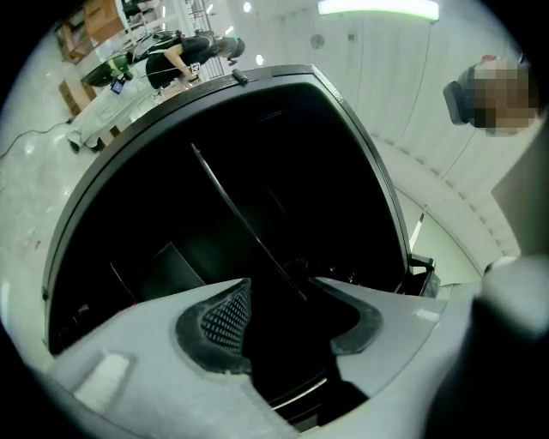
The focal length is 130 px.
Looking at this photo, would you say the point at (358, 114) is nearer to the camera than the point at (347, 109)? Return a boolean.

False

distance from camera to the point at (318, 101) (inches)? Tell me briefly.

Roughly 5 in.

Which lies at the greater depth: the point at (333, 100) or the point at (376, 123)? Tell me briefly.

I'd go with the point at (376, 123).

